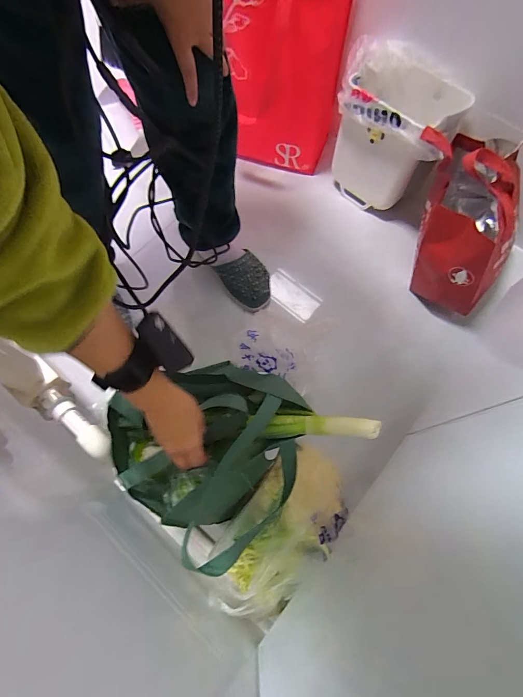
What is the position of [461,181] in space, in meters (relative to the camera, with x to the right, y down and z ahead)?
(0.479, -0.401, 0.864)

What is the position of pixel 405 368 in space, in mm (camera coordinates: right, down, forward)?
(376, 54, 944)

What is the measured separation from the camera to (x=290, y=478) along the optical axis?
529 millimetres

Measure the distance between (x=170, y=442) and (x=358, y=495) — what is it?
0.424m

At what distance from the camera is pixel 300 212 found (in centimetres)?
103.5

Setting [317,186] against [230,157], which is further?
[317,186]

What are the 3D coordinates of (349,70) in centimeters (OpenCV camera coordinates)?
(18.4, -58.1, 75.3)

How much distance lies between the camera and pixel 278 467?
0.618m

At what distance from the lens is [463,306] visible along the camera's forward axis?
2.548 ft

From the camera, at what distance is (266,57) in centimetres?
73.0

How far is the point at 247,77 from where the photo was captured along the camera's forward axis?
768mm

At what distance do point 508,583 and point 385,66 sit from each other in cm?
103.8

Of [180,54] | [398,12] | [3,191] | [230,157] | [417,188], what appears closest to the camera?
[3,191]

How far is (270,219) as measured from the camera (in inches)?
40.80

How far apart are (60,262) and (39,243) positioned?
0.022m

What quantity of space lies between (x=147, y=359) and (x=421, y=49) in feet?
2.892

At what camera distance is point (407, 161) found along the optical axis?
0.779m

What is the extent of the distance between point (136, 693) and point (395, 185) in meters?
1.030

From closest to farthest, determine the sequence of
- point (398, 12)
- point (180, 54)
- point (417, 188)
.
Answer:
point (180, 54)
point (398, 12)
point (417, 188)

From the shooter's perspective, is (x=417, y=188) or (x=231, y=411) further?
(x=417, y=188)

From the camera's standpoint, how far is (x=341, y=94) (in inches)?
30.28

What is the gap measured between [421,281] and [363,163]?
0.317m

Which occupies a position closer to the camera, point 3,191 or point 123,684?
point 3,191
